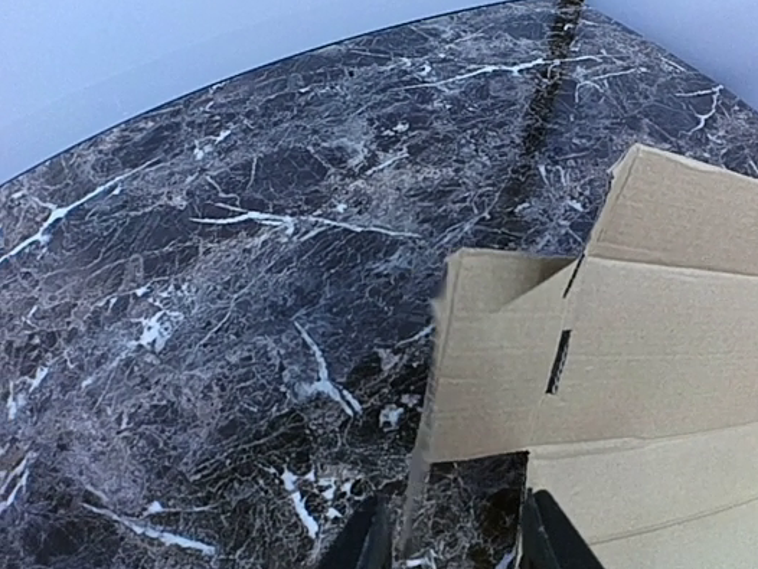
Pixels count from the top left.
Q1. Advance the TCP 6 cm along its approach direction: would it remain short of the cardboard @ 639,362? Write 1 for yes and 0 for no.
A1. 1

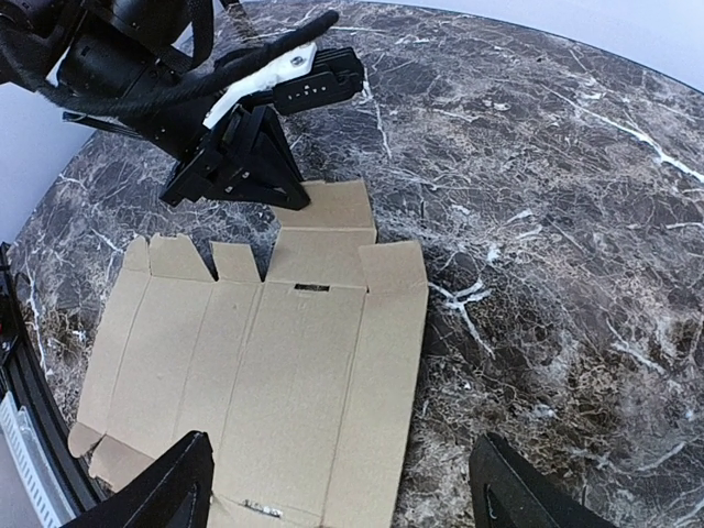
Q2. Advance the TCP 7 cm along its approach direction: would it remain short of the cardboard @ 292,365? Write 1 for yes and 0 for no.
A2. 1

